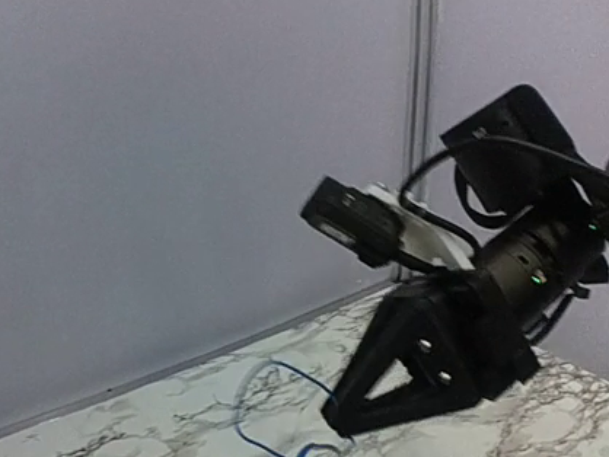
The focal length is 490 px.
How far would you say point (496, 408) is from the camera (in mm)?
524

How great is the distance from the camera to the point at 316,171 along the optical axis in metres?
0.69

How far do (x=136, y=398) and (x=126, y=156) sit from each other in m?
0.28

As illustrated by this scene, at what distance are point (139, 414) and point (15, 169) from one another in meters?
0.30

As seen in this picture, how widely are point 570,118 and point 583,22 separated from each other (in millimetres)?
135

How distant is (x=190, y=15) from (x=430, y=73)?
0.42 m

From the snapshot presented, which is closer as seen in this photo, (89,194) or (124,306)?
(89,194)

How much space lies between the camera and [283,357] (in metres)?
0.62

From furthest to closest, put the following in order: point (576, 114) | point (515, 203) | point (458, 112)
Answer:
point (458, 112) > point (576, 114) > point (515, 203)

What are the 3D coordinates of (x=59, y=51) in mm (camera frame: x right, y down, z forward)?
(-238, -180, 425)

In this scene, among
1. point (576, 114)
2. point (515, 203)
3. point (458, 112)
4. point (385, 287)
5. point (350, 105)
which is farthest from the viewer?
point (385, 287)

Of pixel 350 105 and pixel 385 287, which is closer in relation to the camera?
pixel 350 105

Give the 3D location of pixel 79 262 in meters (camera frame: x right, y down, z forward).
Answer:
(-0.245, 0.034, 0.497)

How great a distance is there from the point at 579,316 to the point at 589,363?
7.3cm

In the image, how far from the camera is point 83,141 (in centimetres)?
46.8

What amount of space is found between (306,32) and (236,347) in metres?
0.43

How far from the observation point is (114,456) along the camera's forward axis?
44.0cm

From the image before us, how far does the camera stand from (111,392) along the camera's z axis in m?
0.54

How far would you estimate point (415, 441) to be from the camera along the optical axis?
0.48 metres

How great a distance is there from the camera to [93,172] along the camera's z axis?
19.00 inches

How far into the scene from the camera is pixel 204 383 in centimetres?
56.5

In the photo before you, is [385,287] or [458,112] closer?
[458,112]

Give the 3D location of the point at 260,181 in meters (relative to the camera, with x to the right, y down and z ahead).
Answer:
(-0.057, -0.061, 0.629)
